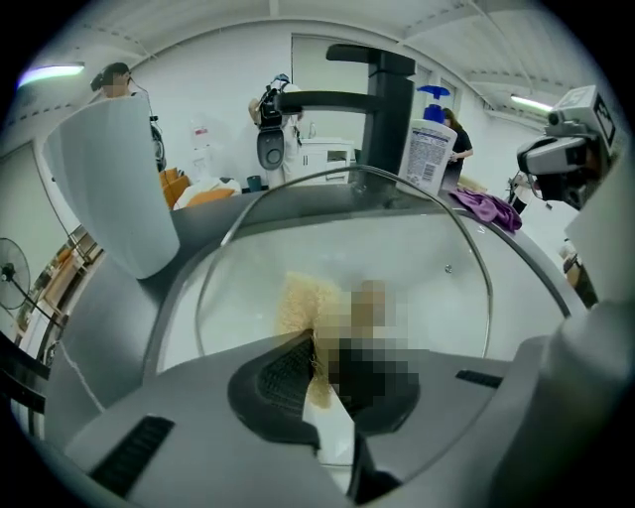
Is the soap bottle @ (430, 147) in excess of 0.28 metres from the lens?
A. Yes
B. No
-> B.
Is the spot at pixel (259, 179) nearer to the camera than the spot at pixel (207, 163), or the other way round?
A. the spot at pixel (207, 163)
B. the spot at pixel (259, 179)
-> A.
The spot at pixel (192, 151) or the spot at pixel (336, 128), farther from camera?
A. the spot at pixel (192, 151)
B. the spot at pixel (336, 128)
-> B.
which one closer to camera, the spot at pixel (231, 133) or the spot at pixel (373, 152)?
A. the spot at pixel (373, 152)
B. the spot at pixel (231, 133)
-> A.
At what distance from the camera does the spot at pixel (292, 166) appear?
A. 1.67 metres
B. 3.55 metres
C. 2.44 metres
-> A.
